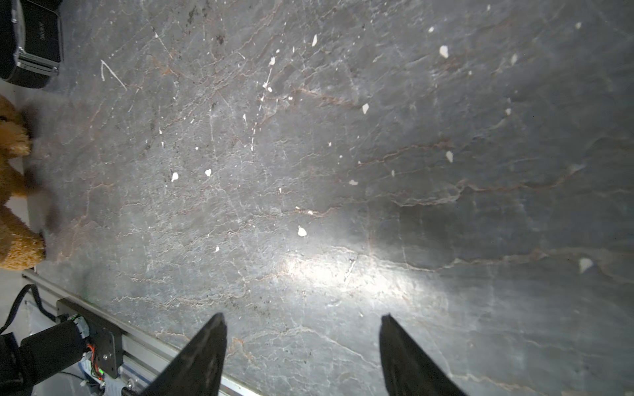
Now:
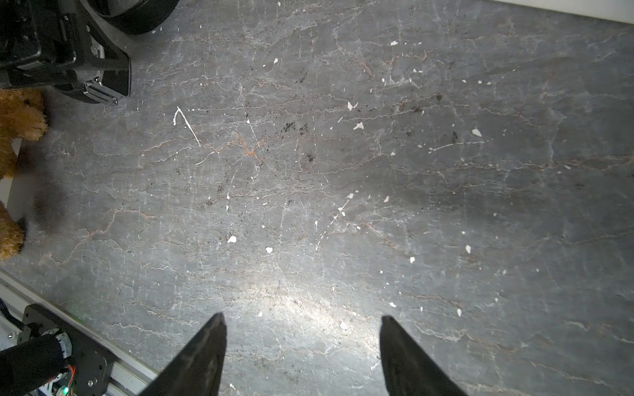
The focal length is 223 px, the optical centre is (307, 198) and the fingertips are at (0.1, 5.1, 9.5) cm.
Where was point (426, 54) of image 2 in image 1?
out of view
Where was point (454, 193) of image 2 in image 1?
out of view
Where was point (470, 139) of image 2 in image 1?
out of view
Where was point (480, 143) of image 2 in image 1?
out of view
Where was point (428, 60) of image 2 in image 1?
out of view
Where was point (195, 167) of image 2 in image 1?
[128, 115]
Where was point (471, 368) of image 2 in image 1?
[486, 235]
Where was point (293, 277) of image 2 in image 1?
[237, 194]
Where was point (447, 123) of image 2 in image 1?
out of view
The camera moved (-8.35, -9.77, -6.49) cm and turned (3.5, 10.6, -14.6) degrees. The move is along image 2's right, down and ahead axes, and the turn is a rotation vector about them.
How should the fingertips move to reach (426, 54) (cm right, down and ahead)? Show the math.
Same point in image 1: out of view, so can't triangulate
Estimated depth ~ 23.3 cm
Right of the camera ~ 12.5 cm
Down from the camera ~ -14.1 cm
Offset = (right, down, depth) - fingertips = (12.5, -14.1, 23.3) - (0.1, 5.1, 9.5) = (12.4, -19.2, 13.8) cm
Between the fingers? no
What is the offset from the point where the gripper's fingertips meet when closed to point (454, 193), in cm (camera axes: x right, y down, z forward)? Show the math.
Same point in image 1: out of view, so can't triangulate
Estimated depth ~ 21.9 cm
Right of the camera = (x - centre x) * depth / focal length = (454 - 307) * 21.9 / 223 = 14.4 cm
Down from the camera = (y - centre y) * depth / focal length = (193 - 198) * 21.9 / 223 = -0.5 cm
Offset = (right, down, depth) - fingertips = (14.4, -0.5, 21.9) - (0.1, 5.1, 9.5) = (14.3, -5.6, 12.4) cm
Between the fingers? no
